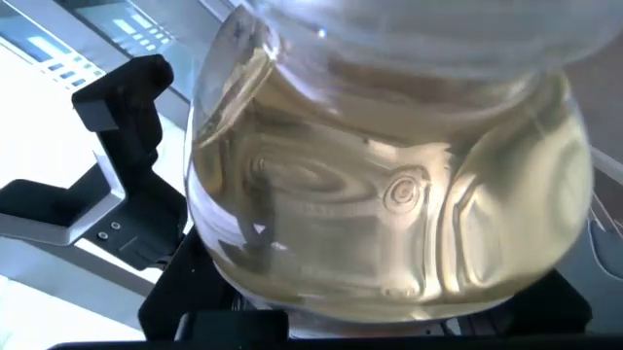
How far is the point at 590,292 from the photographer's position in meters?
1.01

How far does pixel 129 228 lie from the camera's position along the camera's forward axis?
315 millimetres

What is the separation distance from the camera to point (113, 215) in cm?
30.2

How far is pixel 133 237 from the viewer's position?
0.32 meters

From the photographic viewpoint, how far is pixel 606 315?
0.95m

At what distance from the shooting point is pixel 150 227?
31.9cm

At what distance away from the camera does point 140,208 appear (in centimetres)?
31.1

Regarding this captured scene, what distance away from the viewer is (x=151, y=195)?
0.32m

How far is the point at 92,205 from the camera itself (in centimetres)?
30.2
